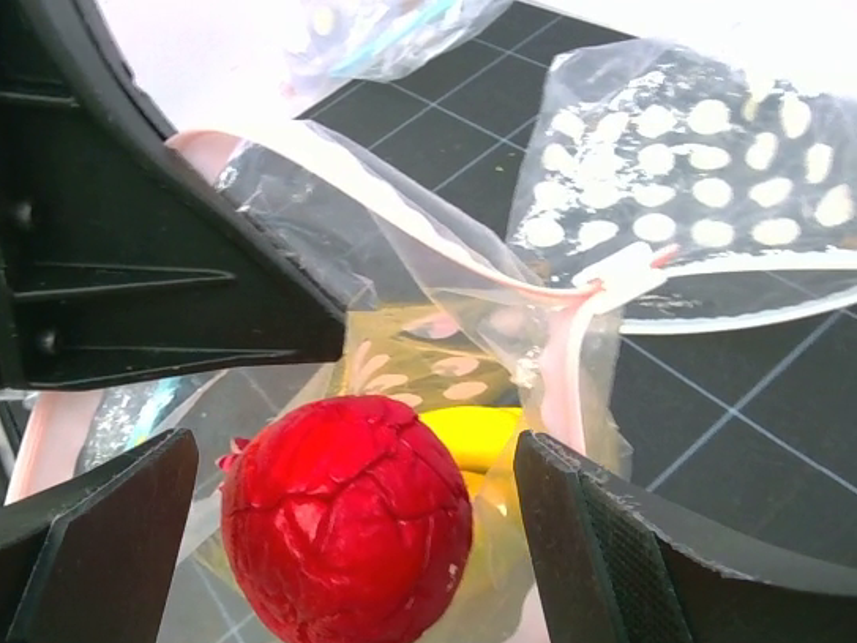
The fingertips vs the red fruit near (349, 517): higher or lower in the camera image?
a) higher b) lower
a)
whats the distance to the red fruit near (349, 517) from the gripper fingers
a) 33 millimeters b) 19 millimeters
b)
